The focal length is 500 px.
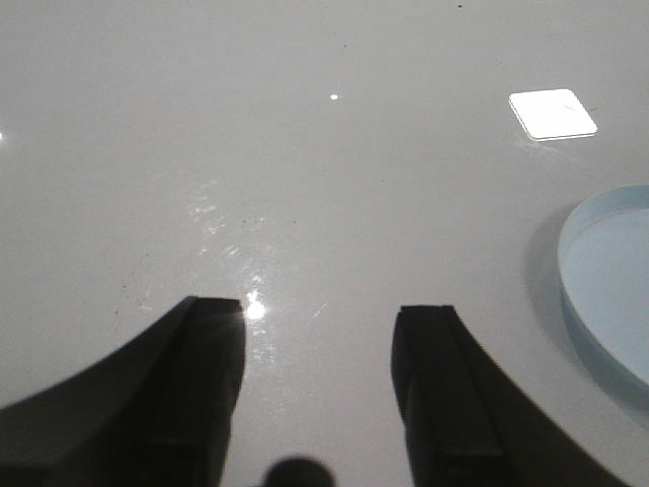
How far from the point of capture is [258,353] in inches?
12.68

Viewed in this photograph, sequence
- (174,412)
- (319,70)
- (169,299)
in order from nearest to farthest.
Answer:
(174,412)
(169,299)
(319,70)

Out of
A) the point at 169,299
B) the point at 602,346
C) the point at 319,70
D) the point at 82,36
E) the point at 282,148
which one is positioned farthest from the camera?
the point at 82,36

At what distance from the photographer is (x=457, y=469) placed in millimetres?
71

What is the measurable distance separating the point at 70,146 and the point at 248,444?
1.044ft

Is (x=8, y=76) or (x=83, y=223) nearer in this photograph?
(x=83, y=223)

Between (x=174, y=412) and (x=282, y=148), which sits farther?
(x=282, y=148)

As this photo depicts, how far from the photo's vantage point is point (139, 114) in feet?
1.58

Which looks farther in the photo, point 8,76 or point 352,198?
point 8,76

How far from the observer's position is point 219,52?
1.803 ft

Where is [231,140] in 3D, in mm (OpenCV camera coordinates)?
(-86, -74, 456)

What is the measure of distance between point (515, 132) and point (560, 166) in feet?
0.17

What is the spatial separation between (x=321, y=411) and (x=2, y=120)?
0.41 m

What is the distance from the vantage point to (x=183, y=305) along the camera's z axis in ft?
0.35

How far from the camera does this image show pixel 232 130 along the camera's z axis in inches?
18.31

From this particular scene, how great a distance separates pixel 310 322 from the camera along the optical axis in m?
0.34

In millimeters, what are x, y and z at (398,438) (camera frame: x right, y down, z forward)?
(42, 125, 287)

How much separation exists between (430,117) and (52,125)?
0.36m

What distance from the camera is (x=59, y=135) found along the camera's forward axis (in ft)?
1.52

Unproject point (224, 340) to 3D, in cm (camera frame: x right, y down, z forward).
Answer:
(-2.0, 2.4, 9.9)

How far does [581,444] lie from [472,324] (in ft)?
0.29

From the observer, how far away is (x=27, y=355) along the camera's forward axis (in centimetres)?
32.4

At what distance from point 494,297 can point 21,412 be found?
1.054ft
